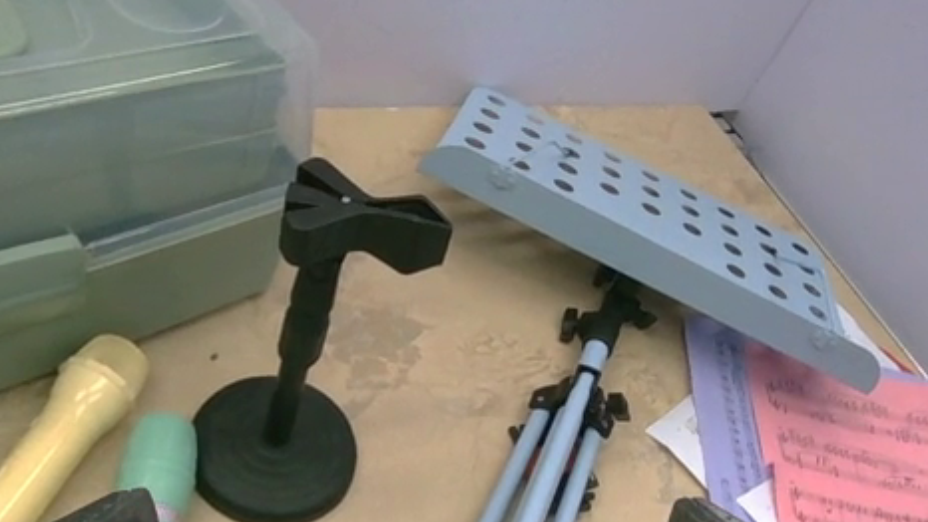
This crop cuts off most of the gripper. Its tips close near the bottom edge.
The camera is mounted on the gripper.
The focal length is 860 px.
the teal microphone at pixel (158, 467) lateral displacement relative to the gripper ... 16.2 cm left
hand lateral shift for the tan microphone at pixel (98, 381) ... 20.3 cm left
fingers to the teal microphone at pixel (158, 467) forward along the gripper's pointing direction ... 20.5 cm
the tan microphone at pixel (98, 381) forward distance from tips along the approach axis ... 25.3 cm
